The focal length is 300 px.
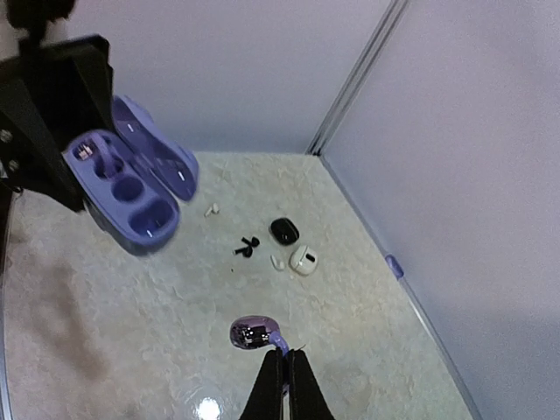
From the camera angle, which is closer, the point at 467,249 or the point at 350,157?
the point at 467,249

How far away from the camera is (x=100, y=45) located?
144 mm

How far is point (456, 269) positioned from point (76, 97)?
0.63m

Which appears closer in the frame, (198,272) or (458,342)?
(198,272)

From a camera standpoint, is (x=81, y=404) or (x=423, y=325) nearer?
(x=81, y=404)

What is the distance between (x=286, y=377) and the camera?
0.09 metres

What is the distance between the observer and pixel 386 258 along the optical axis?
0.63 m

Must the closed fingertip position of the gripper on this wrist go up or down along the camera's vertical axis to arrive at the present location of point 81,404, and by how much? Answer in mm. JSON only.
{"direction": "down", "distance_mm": 181}

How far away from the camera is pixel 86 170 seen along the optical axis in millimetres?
103

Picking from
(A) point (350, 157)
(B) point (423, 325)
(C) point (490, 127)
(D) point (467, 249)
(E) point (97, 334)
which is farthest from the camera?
(A) point (350, 157)

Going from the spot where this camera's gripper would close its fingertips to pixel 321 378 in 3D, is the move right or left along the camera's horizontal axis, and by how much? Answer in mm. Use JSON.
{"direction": "right", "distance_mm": 59}

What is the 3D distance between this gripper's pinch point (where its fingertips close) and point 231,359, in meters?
0.32

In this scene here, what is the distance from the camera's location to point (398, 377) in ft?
1.43

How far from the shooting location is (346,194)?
2.430 feet

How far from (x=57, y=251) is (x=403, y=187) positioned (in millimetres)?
667

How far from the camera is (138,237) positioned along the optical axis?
0.10 m

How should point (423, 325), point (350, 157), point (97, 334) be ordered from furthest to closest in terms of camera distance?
point (350, 157), point (423, 325), point (97, 334)

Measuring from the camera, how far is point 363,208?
0.72 metres

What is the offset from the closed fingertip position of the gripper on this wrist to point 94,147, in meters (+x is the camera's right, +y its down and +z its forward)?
(-0.080, -0.079, 0.014)

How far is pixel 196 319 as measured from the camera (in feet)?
1.27

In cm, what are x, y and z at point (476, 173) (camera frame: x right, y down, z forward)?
(36.3, -6.5, 47.2)

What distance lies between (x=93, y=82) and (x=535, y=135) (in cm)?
58.0

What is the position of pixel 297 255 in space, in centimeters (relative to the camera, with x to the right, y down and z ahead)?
(2.7, 8.0, 51.3)

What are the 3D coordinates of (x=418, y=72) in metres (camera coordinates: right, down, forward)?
(0.294, -0.293, 0.548)

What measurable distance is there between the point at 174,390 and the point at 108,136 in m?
0.33

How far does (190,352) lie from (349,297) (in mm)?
298

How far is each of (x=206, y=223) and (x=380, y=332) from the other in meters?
0.37
